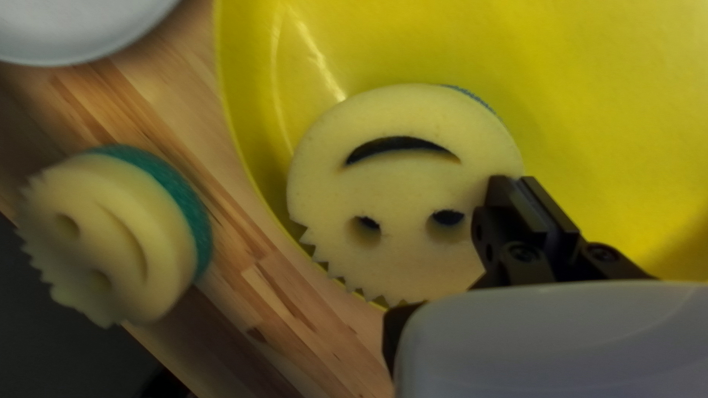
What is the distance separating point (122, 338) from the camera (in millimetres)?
370

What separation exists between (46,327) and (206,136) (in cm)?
25.1

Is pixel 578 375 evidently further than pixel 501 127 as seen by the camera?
No

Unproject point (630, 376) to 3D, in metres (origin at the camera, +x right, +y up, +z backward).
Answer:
(0.044, -0.027, -0.062)

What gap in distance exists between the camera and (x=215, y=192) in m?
0.232

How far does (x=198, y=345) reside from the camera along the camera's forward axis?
0.289 metres

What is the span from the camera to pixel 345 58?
7.25 inches

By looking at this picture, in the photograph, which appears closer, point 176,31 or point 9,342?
point 176,31

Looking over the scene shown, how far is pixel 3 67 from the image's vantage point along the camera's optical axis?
0.225m

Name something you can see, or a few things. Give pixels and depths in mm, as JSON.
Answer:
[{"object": "round yellow smiley sponge", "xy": [402, 184], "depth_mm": 159}, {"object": "yellow plate", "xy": [605, 110], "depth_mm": 173}]

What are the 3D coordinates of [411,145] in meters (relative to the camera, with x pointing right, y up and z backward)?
(0.023, 0.024, -0.154)

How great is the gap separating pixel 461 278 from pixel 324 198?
0.231 feet

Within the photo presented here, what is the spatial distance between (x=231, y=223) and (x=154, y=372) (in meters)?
0.255

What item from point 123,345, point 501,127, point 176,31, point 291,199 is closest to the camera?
point 501,127

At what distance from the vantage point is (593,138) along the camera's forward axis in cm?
17.9

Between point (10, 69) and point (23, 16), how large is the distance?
0.037m

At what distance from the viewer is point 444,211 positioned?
0.571 ft

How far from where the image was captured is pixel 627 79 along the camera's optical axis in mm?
167
